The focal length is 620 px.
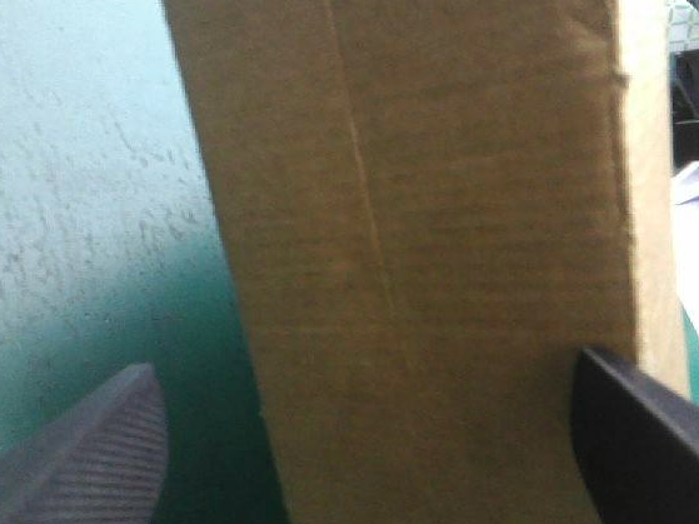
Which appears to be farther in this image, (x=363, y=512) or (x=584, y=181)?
(x=363, y=512)

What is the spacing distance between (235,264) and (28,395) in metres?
0.216

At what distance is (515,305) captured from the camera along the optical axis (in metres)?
0.124

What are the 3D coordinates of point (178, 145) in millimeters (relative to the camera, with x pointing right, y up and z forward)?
(-115, 79, 417)

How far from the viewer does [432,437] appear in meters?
0.143

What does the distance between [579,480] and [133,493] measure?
86 mm

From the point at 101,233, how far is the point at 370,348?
0.269m

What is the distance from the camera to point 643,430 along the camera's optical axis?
0.093 meters

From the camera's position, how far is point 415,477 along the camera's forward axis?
0.149 m

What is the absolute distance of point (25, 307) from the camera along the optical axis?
1.065ft

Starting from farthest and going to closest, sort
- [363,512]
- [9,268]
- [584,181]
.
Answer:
[9,268], [363,512], [584,181]

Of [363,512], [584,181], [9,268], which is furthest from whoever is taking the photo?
[9,268]

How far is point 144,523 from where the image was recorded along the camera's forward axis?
113 mm

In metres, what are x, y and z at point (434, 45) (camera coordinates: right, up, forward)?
(0.016, 0.040, 0.114)

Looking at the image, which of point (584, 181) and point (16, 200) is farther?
point (16, 200)

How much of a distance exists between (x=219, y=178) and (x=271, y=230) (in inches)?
0.70

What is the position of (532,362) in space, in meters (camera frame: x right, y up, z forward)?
(0.037, -0.020, 0.126)

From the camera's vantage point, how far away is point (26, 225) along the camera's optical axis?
0.339 meters

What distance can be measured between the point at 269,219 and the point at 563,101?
0.226 feet

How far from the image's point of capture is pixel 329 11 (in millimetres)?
120

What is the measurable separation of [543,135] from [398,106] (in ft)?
0.093

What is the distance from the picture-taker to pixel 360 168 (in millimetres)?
129

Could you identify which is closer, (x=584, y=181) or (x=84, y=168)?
(x=584, y=181)
